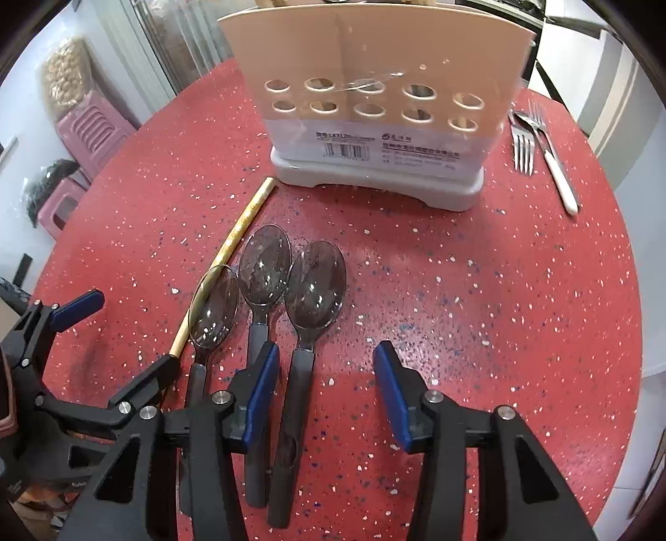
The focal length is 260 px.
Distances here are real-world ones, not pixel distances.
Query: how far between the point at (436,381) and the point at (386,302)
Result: approx. 5.1 cm
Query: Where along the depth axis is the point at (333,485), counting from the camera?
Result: approx. 10.2 cm
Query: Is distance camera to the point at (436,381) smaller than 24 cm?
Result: yes
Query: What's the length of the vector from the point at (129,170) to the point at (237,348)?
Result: approx. 31.8 cm
